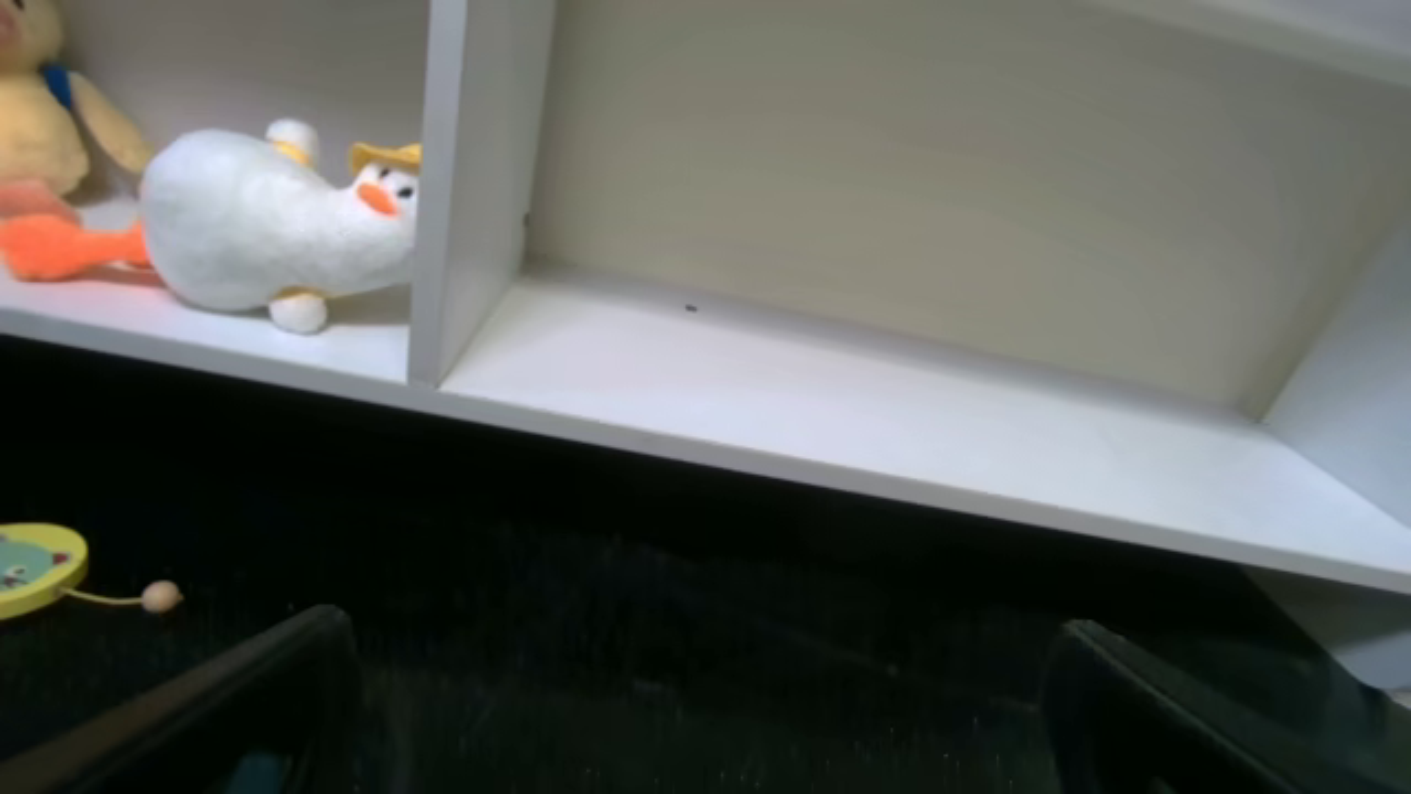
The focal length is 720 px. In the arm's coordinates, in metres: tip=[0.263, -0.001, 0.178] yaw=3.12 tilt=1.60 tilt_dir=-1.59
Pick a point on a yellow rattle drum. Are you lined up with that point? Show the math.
Yellow rattle drum: pixel (34, 561)
Where the gripper would land if lowered straight down: below the picture
Error right in the picture ≈ -0.227 m
Error up in the picture ≈ 0.132 m
Picture right, in the arm's axes = (cos(yaw), sin(yaw)) = (cos(3.12), sin(3.12)) = (-1.000, 0.022)
Picture up, in the arm's axes = (-sin(yaw), cos(yaw)) = (-0.022, -1.000)
Move = error right × picture right + error up × picture up = -0.227 × (-1.000, 0.022) + 0.132 × (-0.022, -1.000) = (0.224, -0.137) m
Target = tip + move = (0.263, -0.001) + (0.224, -0.137) = (0.487, -0.138) m
Distance to move = √(0.224² + (-0.137)²) = 0.263 m
Lined up (within 0.02 m)? 0.263 ≥ 0.02, so no
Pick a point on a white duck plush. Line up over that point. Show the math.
White duck plush: pixel (278, 221)
Where the gripper would land if lowered straight down: below the picture
Error right in the picture ≈ -0.164 m
Error up in the picture ≈ 0.197 m
Picture right, in the arm's axes = (cos(yaw), sin(yaw)) = (cos(3.12), sin(3.12)) = (-1.000, 0.022)
Picture up, in the arm's axes = (-sin(yaw), cos(yaw)) = (-0.022, -1.000)
Move = error right × picture right + error up × picture up = -0.164 × (-1.000, 0.022) + 0.197 × (-0.022, -1.000) = (0.160, -0.201) m
Target = tip + move = (0.263, -0.001) + (0.160, -0.201) = (0.423, -0.202) m
Distance to move = √(0.160² + (-0.201)²) = 0.257 m
Already lined up (within 0.02 m)? 0.257 ≥ 0.02, so no
